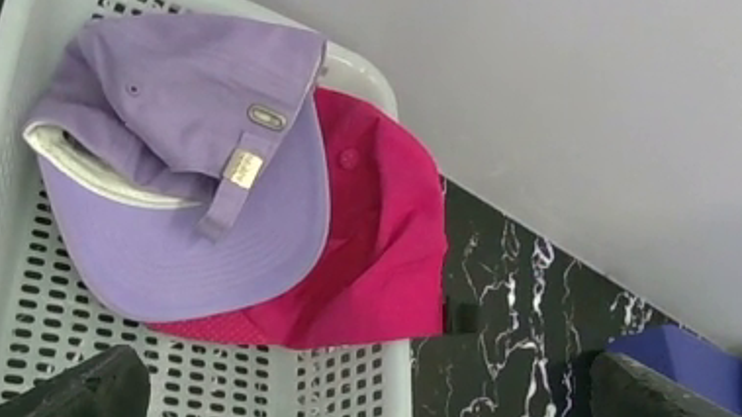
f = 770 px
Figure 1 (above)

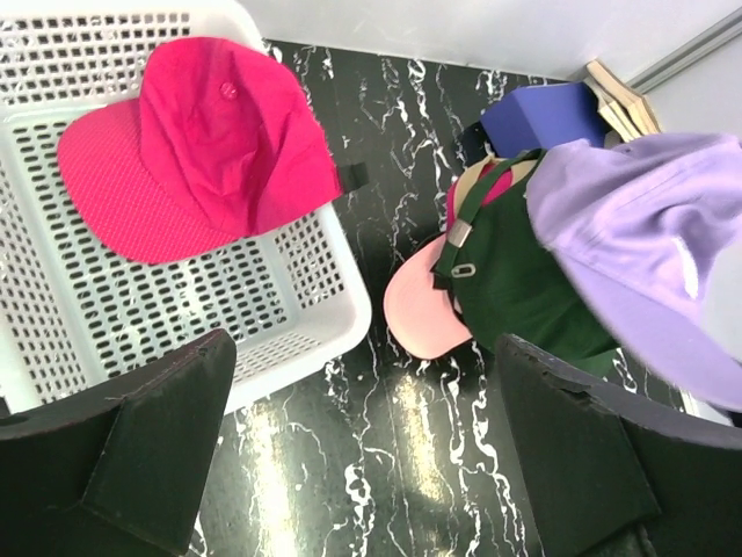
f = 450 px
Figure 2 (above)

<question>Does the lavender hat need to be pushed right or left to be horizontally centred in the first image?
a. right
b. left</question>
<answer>a.</answer>
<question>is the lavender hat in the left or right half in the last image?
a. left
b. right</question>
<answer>b.</answer>
